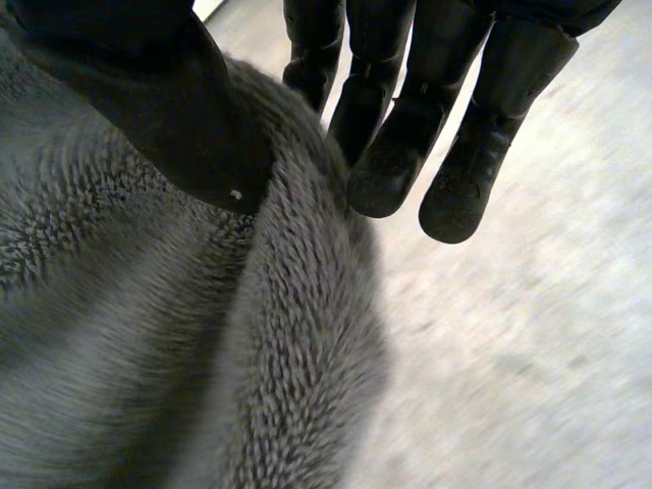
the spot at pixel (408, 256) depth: 59.4 centimetres
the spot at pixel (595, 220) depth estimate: 56.5 centimetres
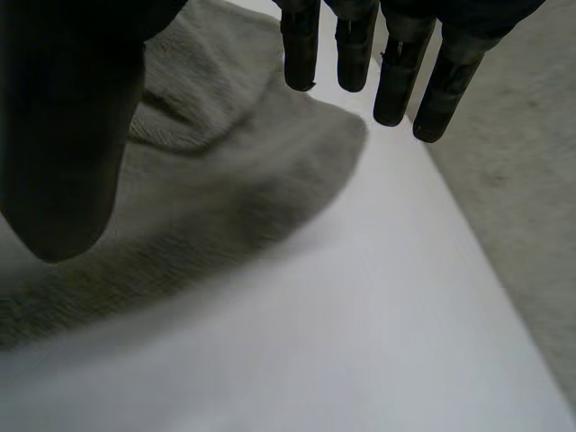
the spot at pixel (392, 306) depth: 43.5 centimetres
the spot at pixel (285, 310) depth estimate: 35.5 centimetres
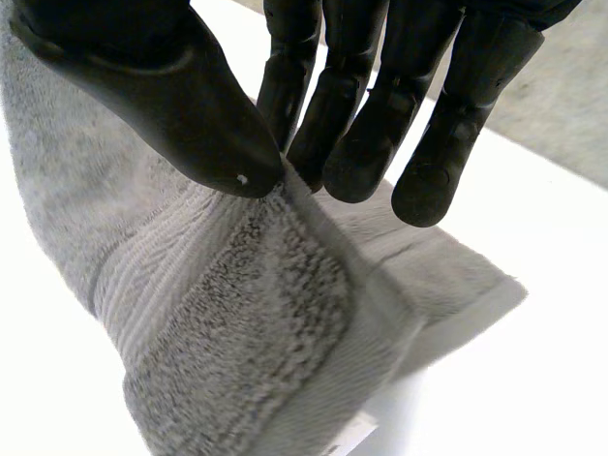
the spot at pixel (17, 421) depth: 27.4 centimetres
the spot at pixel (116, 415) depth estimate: 28.5 centimetres
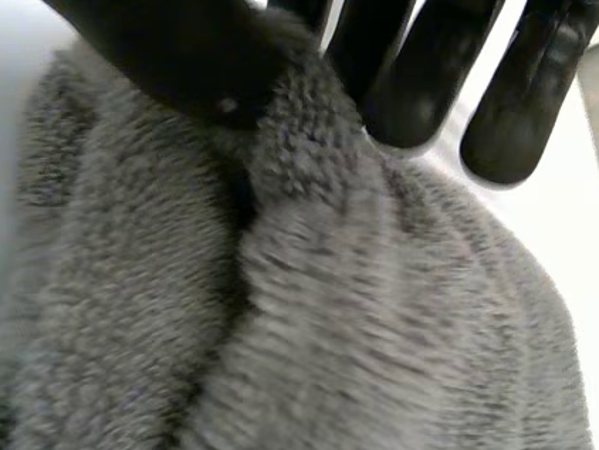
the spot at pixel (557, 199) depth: 58.6 centimetres
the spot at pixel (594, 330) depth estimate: 54.0 centimetres
